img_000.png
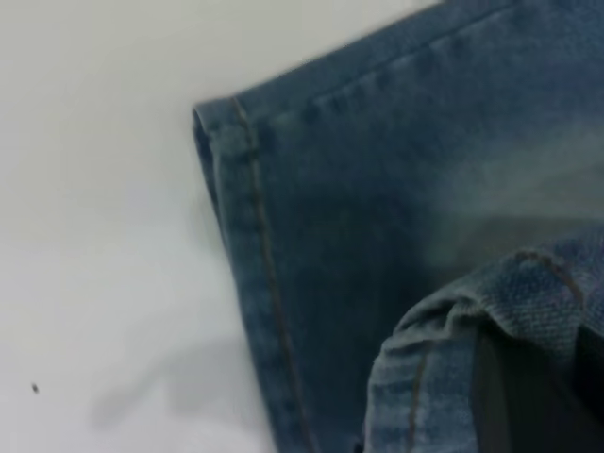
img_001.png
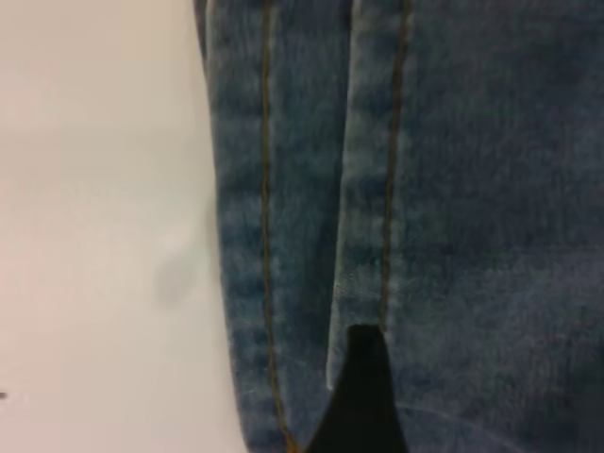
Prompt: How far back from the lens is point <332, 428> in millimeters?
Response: 88

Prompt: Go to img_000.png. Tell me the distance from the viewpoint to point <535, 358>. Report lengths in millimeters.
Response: 109

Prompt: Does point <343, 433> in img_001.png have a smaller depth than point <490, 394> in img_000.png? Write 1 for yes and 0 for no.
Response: 1

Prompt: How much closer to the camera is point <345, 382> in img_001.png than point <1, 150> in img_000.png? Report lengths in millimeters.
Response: 218

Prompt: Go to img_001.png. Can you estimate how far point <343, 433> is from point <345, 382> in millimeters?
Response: 13

